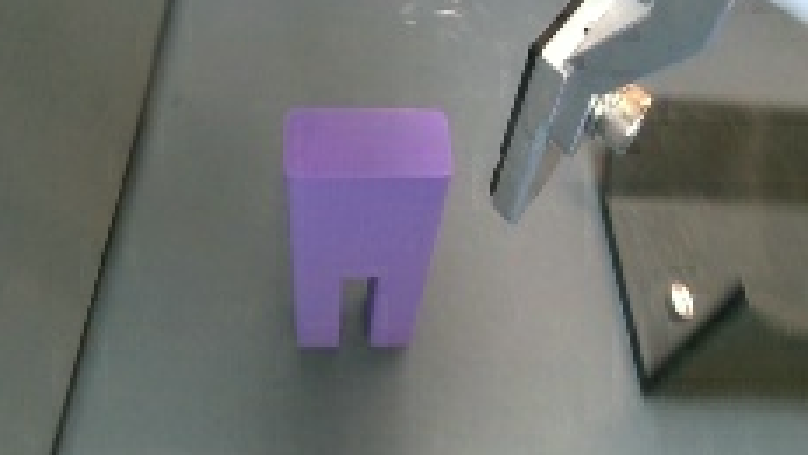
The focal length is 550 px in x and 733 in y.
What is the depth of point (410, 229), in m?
0.188
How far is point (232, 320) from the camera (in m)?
0.252
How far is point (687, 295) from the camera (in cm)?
25.2
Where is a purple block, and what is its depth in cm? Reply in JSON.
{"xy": [369, 190], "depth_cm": 17.3}
